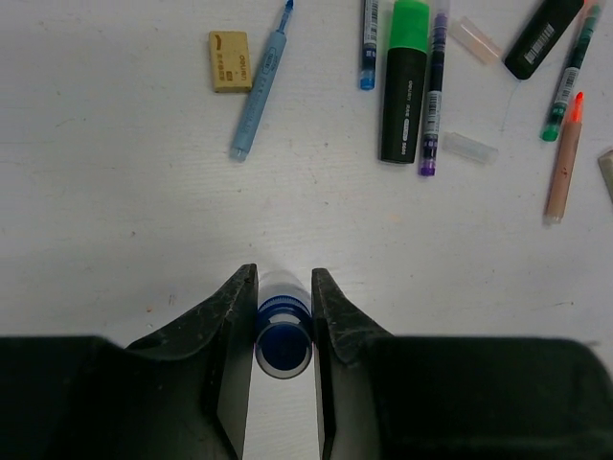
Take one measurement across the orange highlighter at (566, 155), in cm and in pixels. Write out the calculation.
Actual span ≈ 10.6 cm
Endpoints: (552, 223), (580, 92)
Span in pixels = sqrt((580 - 552)^2 + (223 - 92)^2) = 134 px
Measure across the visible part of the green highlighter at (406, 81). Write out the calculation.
Actual span ≈ 2.6 cm
Endpoints: (385, 80), (424, 83)
Span in pixels = sqrt((424 - 385)^2 + (83 - 80)^2) = 39 px
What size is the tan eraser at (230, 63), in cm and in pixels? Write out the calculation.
Actual span ≈ 3.4 cm
Endpoints: (227, 31), (233, 91)
Span in pixels = sqrt((233 - 227)^2 + (91 - 31)^2) = 60 px
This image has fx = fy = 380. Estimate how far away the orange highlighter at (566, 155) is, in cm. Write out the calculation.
Distance = focal length * actual span / span in pixels = 380 * 10.6 / 134 = 30.1 cm
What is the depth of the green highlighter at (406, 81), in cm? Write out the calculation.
Distance = focal length * actual span / span in pixels = 380 * 2.6 / 39 = 25.3 cm
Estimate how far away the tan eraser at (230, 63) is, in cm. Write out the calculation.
Distance = focal length * actual span / span in pixels = 380 * 3.4 / 60 = 21.5 cm
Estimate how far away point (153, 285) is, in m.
0.224
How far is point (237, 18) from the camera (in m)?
0.230
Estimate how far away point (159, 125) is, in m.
0.221
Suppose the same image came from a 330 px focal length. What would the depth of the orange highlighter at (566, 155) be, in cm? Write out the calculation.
Distance = focal length * actual span / span in pixels = 330 * 10.6 / 134 = 26.1 cm
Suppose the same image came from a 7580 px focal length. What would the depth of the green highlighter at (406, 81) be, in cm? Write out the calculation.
Distance = focal length * actual span / span in pixels = 7580 * 2.6 / 39 = 505.3 cm
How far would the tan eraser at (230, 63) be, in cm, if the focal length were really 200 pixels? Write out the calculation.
Distance = focal length * actual span / span in pixels = 200 * 3.4 / 60 = 11.3 cm
